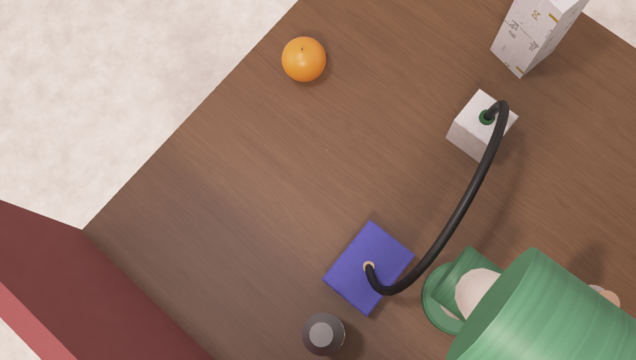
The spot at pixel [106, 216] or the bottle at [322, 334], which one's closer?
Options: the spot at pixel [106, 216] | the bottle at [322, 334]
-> the bottle at [322, 334]
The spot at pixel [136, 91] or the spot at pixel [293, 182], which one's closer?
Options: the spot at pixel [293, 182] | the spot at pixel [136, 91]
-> the spot at pixel [293, 182]
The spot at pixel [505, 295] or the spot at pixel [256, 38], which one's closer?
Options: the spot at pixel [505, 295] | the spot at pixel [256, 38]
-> the spot at pixel [505, 295]
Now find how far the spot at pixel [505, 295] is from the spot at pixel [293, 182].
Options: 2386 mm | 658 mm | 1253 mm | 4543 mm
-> 658 mm
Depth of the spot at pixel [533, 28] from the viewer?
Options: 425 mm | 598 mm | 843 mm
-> 843 mm
